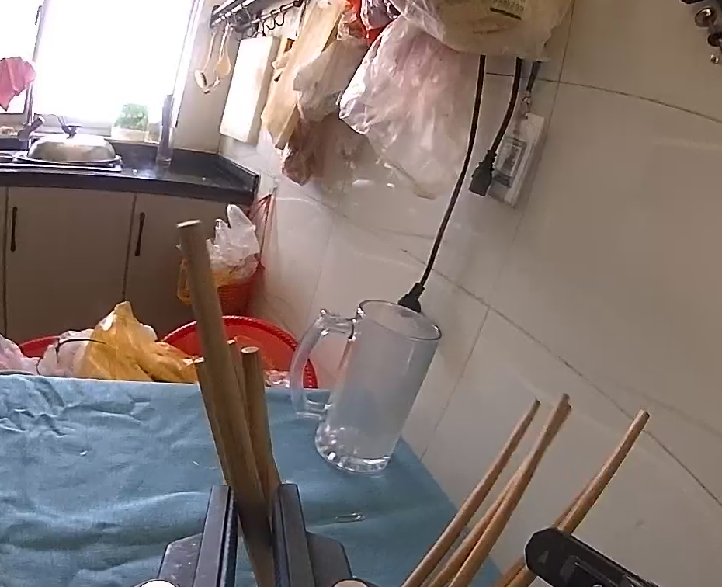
**Question:** At what distance from the camera does the point at (14, 137) appear?
A) 66.4 cm B) 130.6 cm
**Answer:** B

**Question:** Is it more than 60 cm from the camera to the point at (9, 179)?
A) Yes B) No
**Answer:** A

**Question:** What distance separates the point at (478, 23) from the camera?
A) 71.5 cm B) 46.8 cm
**Answer:** B

**Question:** Depth to the point at (482, 179), please.
A) 58.7 cm B) 37.5 cm
**Answer:** A

**Question:** The point at (130, 288) is it farther from camera than the point at (306, 140)?
A) Yes B) No
**Answer:** A

**Question:** distance from camera to the point at (284, 459)?
A) 42.0 cm B) 28.7 cm
**Answer:** A

